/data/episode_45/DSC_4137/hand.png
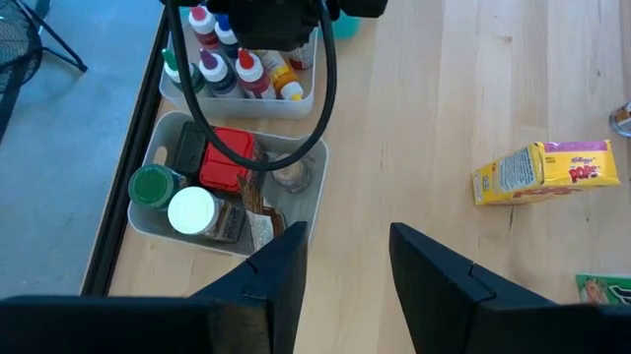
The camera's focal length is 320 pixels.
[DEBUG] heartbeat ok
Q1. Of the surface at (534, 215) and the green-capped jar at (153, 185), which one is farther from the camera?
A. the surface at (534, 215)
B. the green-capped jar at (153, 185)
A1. A

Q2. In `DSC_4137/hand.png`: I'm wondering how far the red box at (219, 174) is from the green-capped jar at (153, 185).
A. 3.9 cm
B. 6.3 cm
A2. B

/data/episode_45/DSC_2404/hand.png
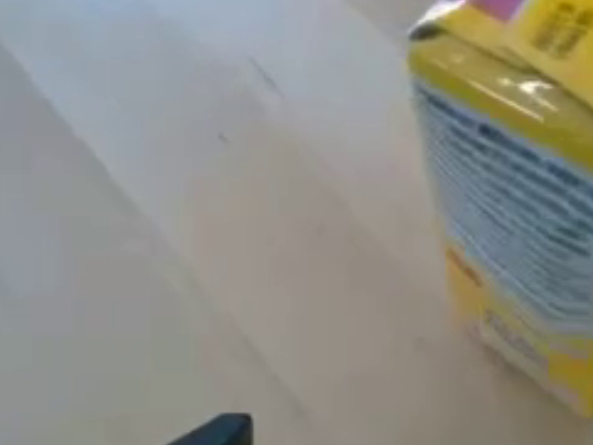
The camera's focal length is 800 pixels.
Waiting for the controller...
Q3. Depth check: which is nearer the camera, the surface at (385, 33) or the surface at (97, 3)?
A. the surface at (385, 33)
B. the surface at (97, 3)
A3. A

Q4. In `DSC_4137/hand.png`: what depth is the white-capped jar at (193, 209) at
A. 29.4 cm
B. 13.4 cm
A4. A

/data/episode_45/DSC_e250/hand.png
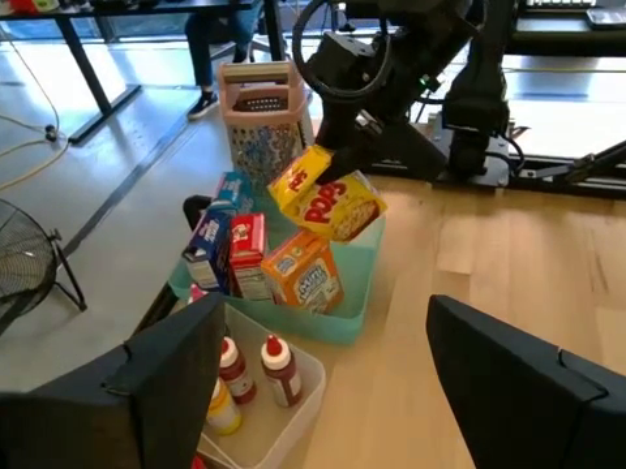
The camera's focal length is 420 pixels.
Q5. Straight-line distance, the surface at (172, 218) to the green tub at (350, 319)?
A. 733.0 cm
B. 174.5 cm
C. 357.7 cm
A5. B

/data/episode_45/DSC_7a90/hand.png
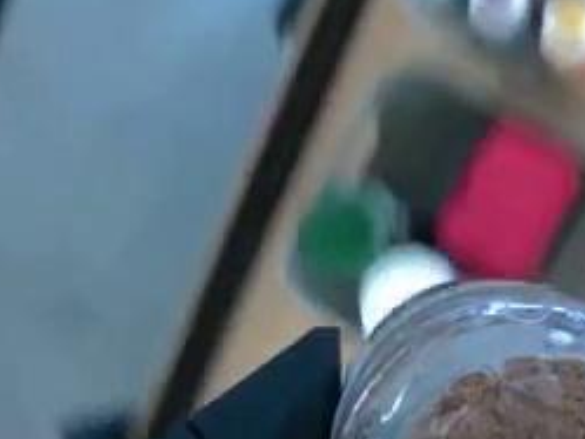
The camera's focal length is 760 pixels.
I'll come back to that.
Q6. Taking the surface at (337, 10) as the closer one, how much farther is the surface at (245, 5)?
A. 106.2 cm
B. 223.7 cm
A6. A

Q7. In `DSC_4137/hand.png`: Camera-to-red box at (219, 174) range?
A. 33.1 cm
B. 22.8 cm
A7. A

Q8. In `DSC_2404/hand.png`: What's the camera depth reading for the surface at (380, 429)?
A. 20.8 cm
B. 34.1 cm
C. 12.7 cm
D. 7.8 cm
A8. A

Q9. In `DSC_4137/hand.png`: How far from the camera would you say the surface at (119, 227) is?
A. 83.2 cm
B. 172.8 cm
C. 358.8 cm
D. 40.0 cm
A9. D

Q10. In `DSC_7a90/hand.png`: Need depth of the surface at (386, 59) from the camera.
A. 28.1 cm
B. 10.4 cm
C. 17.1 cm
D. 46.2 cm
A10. D

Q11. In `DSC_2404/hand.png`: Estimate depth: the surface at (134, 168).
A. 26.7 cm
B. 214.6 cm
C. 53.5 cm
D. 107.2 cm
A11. A

